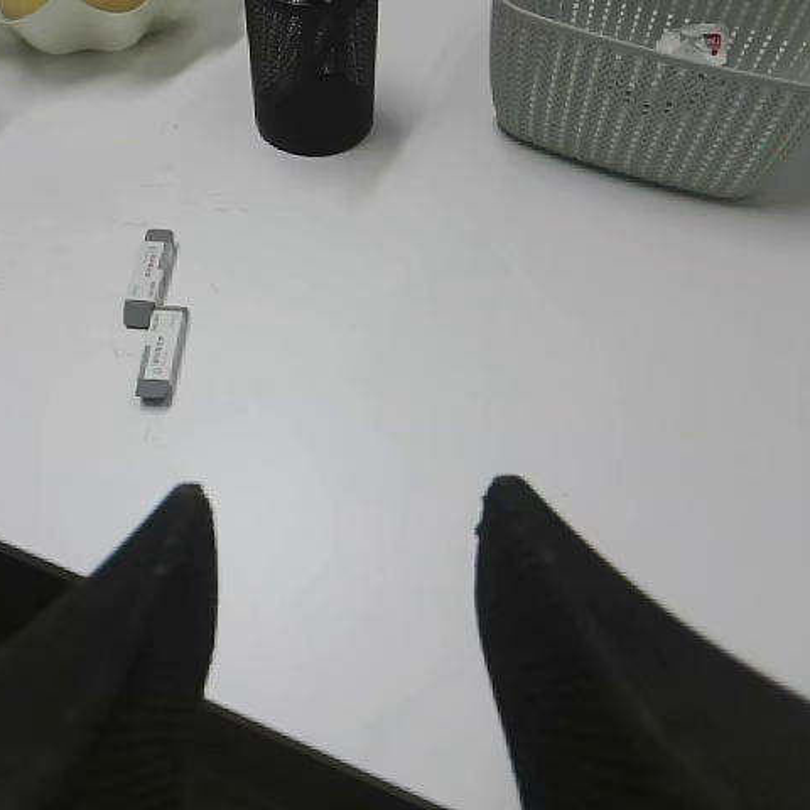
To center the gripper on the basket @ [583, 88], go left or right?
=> Going by the photo, right.
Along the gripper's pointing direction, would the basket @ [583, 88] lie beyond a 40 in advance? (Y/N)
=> N
